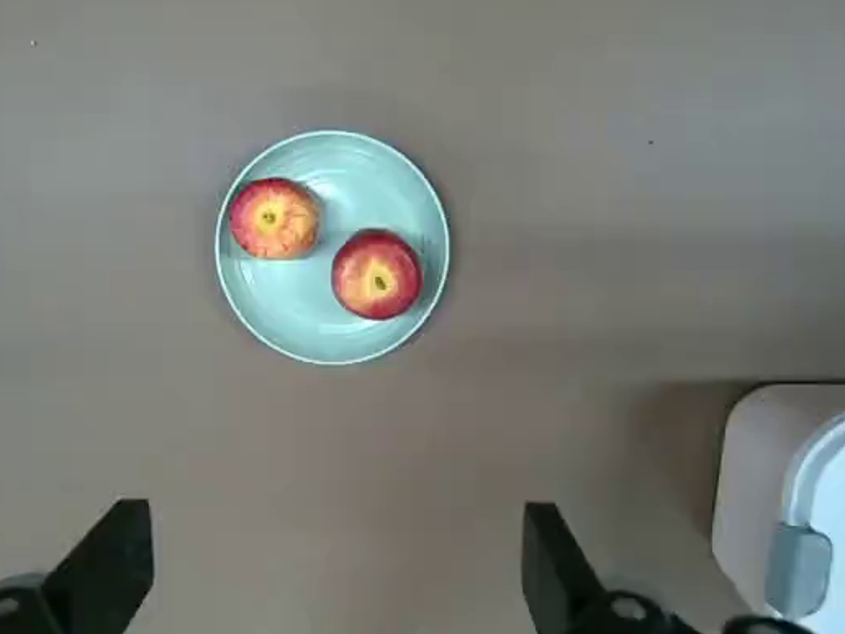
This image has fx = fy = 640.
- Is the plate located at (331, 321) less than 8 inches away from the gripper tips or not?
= nope
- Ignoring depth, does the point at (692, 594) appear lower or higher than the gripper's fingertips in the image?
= lower
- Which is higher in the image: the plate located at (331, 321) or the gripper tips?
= the plate located at (331, 321)
